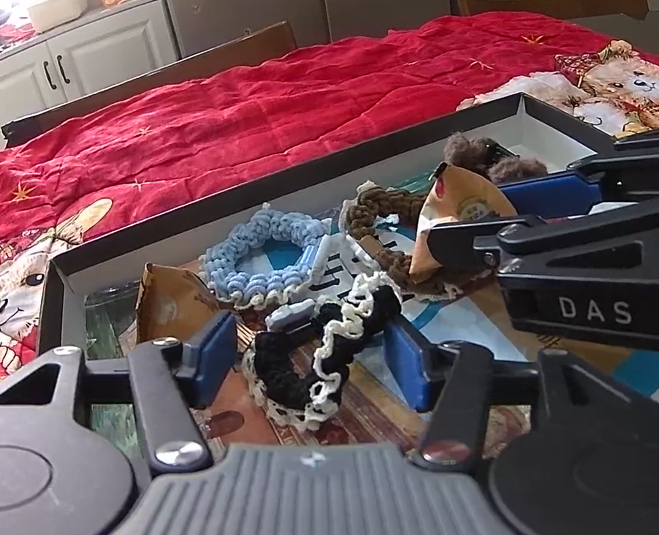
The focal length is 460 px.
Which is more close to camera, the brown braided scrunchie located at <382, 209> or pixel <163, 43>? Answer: the brown braided scrunchie located at <382, 209>
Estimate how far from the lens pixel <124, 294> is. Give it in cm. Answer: 23.1 cm
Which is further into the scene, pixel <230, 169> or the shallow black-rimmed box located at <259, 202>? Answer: pixel <230, 169>
